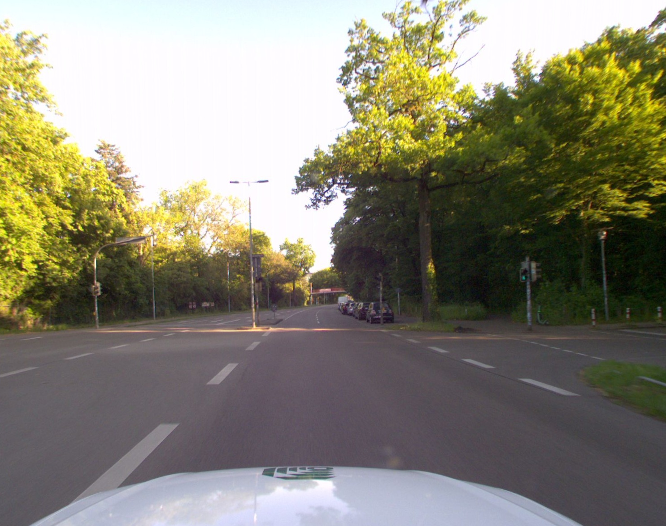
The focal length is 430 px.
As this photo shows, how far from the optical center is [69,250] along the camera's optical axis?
27.6m

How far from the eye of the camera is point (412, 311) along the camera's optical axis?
124 ft

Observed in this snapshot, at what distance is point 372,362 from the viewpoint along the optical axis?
425 inches

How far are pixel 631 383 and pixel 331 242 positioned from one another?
45.2m

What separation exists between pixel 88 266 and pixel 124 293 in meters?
7.56

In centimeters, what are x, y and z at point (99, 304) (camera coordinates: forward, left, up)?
(3324, 1891, -326)

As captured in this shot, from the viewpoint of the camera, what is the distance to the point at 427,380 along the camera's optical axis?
8.38 metres

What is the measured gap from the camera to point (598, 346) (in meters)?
13.7

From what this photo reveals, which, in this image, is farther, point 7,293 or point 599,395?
point 7,293

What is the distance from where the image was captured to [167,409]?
599 cm

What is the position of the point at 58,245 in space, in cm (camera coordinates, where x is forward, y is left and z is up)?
(2659, 1775, 116)

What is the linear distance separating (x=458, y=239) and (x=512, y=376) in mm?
39948

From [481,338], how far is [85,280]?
91.5 ft

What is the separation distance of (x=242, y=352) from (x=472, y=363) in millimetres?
6690

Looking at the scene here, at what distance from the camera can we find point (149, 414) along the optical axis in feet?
19.0

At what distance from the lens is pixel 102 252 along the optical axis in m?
33.0

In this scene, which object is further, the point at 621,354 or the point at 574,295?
the point at 574,295

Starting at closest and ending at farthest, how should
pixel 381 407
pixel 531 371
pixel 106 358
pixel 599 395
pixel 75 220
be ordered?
pixel 381 407
pixel 599 395
pixel 531 371
pixel 106 358
pixel 75 220

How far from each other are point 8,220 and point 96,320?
13.8 metres

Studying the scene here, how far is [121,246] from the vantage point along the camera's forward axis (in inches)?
1280

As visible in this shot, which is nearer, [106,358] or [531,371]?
[531,371]

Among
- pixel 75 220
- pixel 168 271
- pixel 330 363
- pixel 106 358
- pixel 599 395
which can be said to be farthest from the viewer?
pixel 168 271

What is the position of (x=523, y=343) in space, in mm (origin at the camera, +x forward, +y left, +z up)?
(14766, -6133, -2653)
